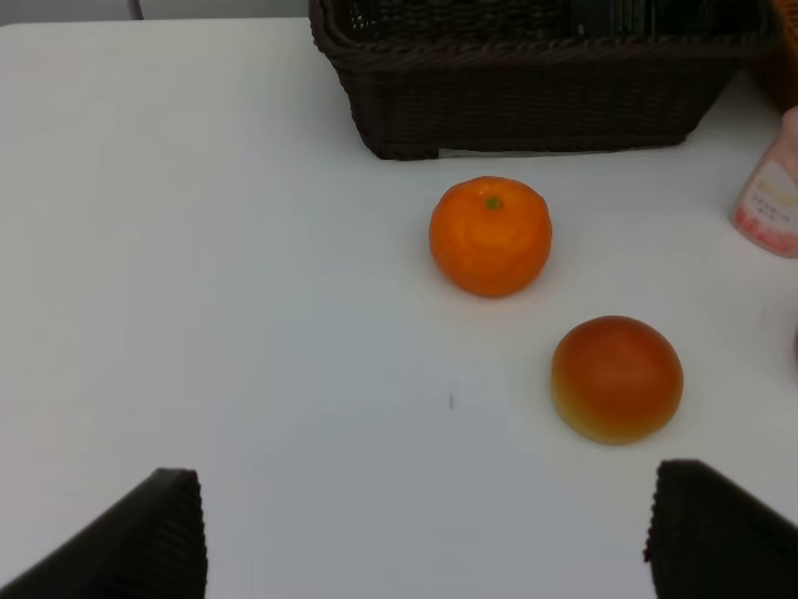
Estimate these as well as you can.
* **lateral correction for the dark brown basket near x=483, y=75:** Right 4.3 centimetres
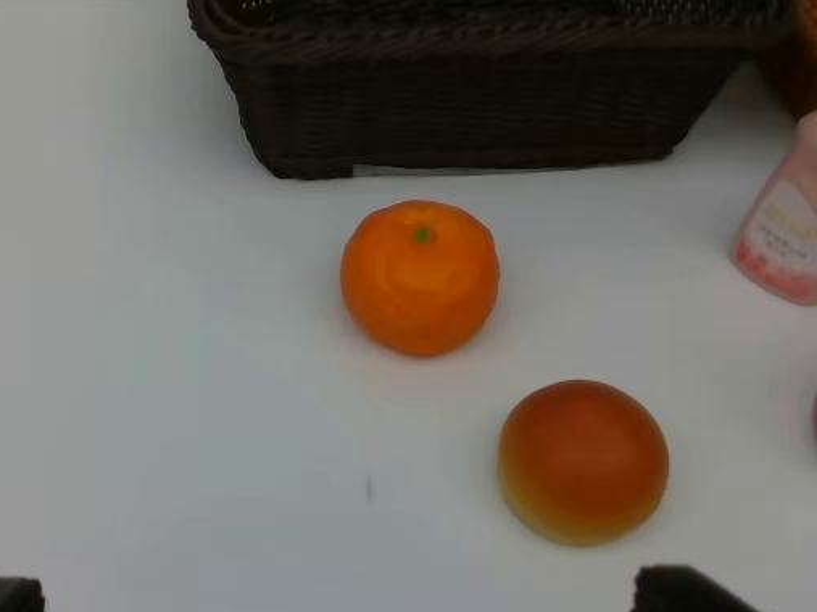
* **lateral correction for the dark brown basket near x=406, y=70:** Right 4.2 centimetres
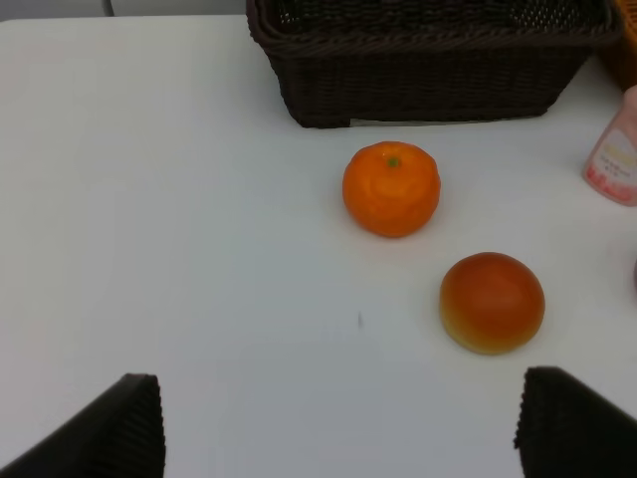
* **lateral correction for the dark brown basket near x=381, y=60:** Right 4.1 centimetres
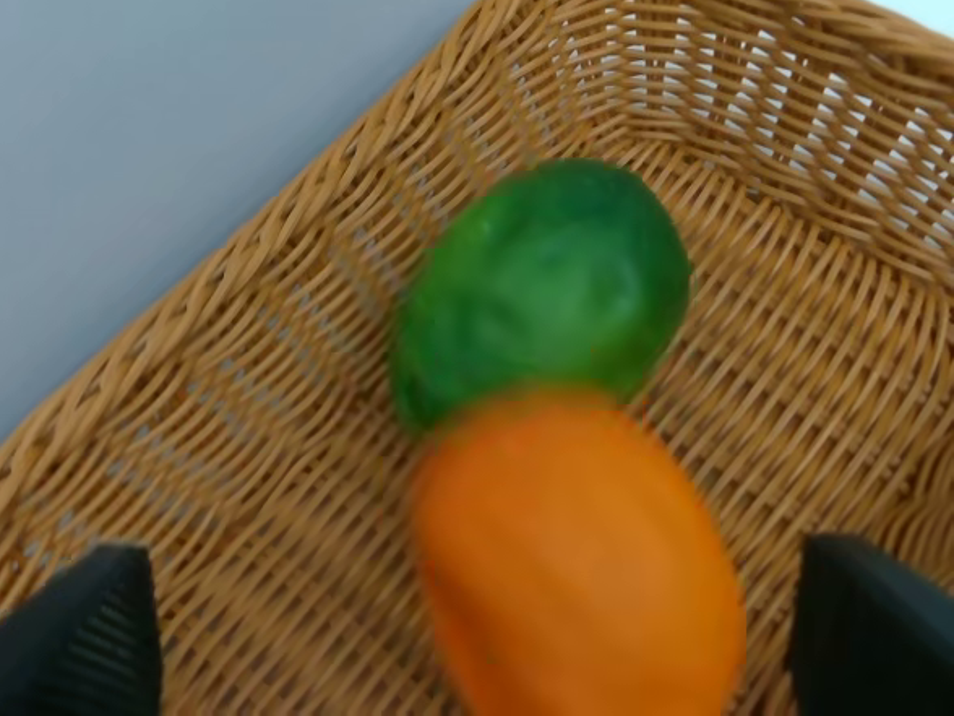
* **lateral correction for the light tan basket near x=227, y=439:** Left 5.8 centimetres
